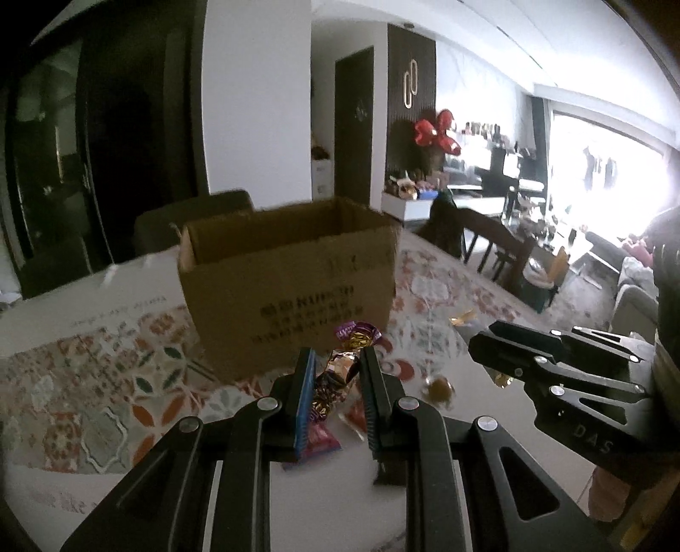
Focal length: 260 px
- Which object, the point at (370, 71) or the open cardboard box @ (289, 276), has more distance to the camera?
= point at (370, 71)
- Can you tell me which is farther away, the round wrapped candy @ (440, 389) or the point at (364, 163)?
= point at (364, 163)
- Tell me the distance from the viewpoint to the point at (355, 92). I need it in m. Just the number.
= 2.50
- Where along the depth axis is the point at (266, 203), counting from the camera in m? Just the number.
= 1.41
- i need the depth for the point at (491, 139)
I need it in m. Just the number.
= 2.73
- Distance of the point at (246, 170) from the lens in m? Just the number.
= 1.25
